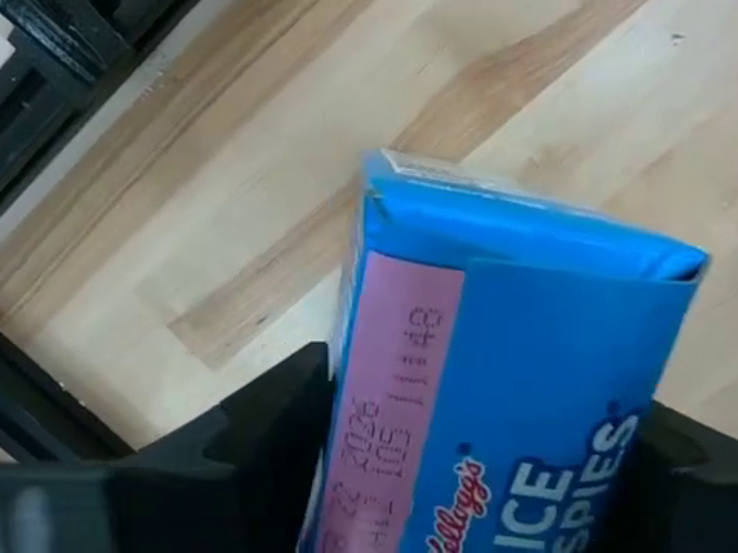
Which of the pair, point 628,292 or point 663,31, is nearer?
point 628,292

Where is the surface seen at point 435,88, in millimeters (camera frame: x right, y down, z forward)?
(22, -62, 164)

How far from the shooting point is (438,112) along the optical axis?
166 mm

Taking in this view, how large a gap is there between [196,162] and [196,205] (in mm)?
15

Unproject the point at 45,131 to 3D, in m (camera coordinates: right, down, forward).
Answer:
(-0.101, -0.045, 0.158)

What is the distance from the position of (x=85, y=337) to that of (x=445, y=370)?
0.594ft

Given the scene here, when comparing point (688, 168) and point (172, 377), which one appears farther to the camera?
point (172, 377)

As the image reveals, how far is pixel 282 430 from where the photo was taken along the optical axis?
0.070 m

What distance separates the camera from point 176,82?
16.7 centimetres

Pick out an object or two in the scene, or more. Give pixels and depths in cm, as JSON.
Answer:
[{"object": "blue cereal box", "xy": [508, 369], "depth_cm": 5.4}]

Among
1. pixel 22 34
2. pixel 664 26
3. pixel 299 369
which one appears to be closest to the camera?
pixel 299 369

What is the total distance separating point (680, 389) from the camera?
0.187 meters

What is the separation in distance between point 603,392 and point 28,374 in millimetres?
208

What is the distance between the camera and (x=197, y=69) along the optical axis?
166mm

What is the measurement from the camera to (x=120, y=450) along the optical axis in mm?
201

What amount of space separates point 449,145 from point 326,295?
69 mm

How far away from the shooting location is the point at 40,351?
0.195 metres

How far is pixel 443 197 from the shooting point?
53 mm
